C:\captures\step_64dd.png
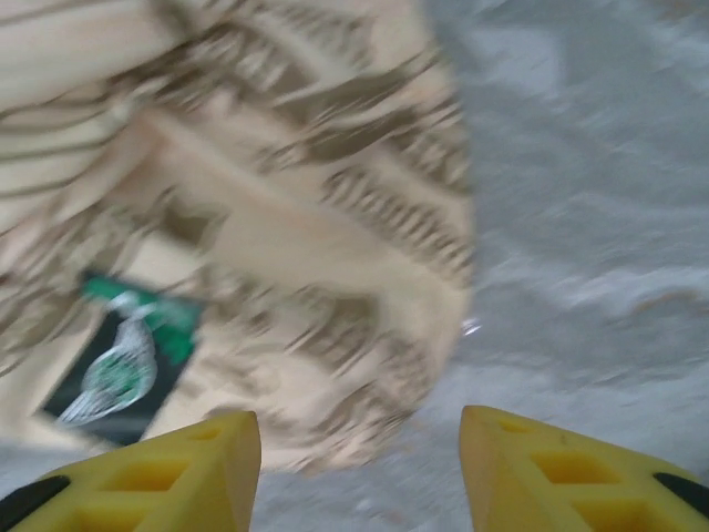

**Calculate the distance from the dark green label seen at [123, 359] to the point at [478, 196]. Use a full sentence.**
The Euclidean distance from the dark green label seen at [123, 359] to the point at [478, 196] measures 5.3 inches.

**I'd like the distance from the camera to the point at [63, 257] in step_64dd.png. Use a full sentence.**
Seen from the camera, the point at [63, 257] in step_64dd.png lies at a depth of 5.5 inches.

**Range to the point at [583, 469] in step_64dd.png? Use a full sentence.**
Looking through the camera, the point at [583, 469] in step_64dd.png is about 2.8 inches away.

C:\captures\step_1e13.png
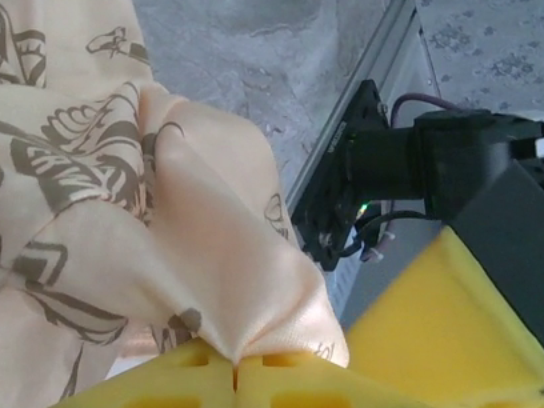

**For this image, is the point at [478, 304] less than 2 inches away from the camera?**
no

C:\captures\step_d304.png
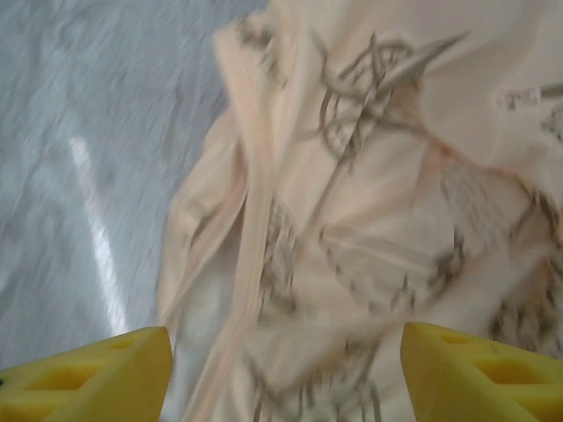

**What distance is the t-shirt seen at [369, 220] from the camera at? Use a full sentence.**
The camera sees the t-shirt seen at [369, 220] at a depth of 7.2 inches.

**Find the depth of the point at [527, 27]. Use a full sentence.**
The distance from the camera to the point at [527, 27] comes out to 7.2 inches.

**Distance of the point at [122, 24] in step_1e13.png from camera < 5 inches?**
no

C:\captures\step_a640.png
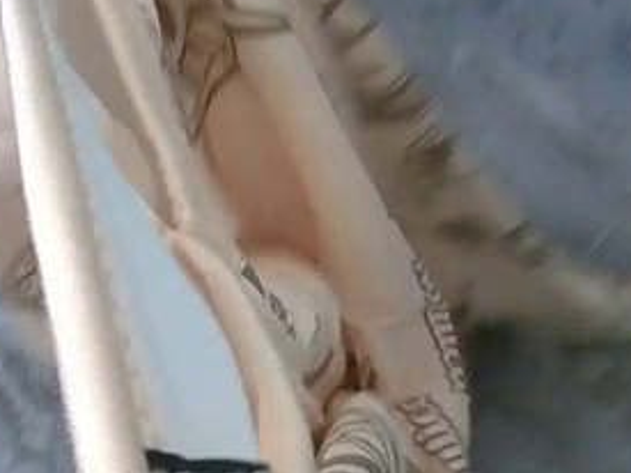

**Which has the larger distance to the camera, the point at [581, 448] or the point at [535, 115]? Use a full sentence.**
Comparing the point at [581, 448] with the point at [535, 115], the object at greater depth is the point at [535, 115].

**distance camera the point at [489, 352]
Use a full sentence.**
The range from the camera to the point at [489, 352] is 20.8 inches.

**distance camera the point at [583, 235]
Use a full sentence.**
The distance between the lens and the point at [583, 235] is 22.9 inches.

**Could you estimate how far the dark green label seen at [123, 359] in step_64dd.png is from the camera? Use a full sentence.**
The dark green label seen at [123, 359] in step_64dd.png lies at roughly 5.9 inches from the camera.

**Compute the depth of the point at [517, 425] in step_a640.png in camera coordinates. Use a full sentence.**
The z-distance from the camera to the point at [517, 425] in step_a640.png is 19.6 inches.

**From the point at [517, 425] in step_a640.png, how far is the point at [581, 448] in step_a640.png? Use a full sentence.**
The Euclidean distance from the point at [517, 425] in step_a640.png to the point at [581, 448] in step_a640.png measures 1.4 inches.

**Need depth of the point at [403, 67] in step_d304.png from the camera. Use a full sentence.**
From where the picture was taken, the point at [403, 67] in step_d304.png is about 6.6 inches away.

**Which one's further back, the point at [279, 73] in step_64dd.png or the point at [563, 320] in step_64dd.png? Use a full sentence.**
Between the point at [563, 320] in step_64dd.png and the point at [279, 73] in step_64dd.png, the one that lies farther from the camera is the point at [563, 320] in step_64dd.png.

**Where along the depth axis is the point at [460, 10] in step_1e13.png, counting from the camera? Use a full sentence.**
In camera coordinates, the point at [460, 10] in step_1e13.png has a depth of 26.0 inches.

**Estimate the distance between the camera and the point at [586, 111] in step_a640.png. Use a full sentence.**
Relative to the camera, the point at [586, 111] in step_a640.png sits at a depth of 25.7 inches.

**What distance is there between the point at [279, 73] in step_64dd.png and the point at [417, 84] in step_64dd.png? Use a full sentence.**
A string stretched from the point at [279, 73] in step_64dd.png to the point at [417, 84] in step_64dd.png would measure 1.7 inches.

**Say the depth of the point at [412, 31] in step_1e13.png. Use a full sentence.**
In camera coordinates, the point at [412, 31] in step_1e13.png has a depth of 26.1 inches.

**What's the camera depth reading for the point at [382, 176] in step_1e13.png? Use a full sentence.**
The point at [382, 176] in step_1e13.png has a depth from the camera of 17.4 inches.

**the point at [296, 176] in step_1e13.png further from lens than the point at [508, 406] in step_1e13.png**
yes

